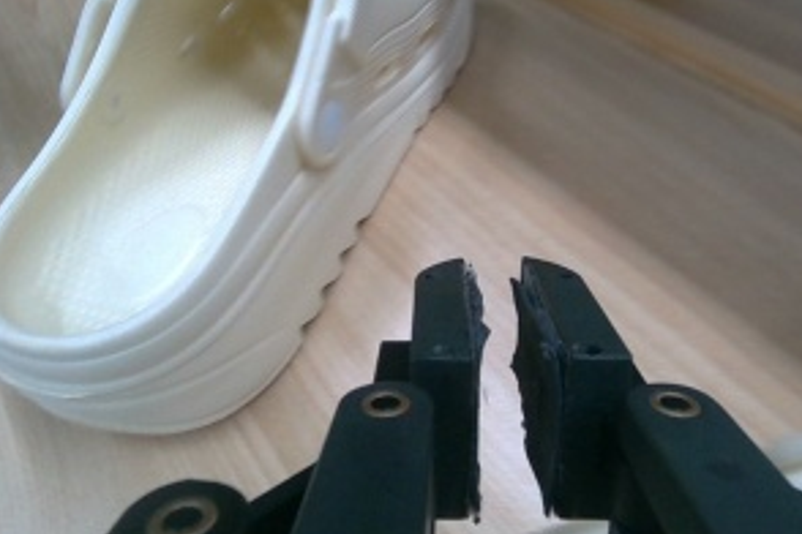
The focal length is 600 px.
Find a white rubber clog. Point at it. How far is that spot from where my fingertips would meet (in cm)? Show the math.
Where the fingertips would meet: pixel (490, 309), depth ≈ 11.2 cm
White rubber clog: pixel (309, 93), depth ≈ 17.0 cm
Ahead = object depth − fingertip depth = 17.0 − 11.2 = 5.8 cm
Right of the fingertips ≈ -4.7 cm
Down from the fingertips ≈ -5.8 cm
Total distance = √(ahead² + right² + down²) = √(5.8² + (-4.7)² + (-5.8)²) = 9.5 cm
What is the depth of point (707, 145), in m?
0.244
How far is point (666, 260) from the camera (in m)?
0.209
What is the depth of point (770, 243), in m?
0.211
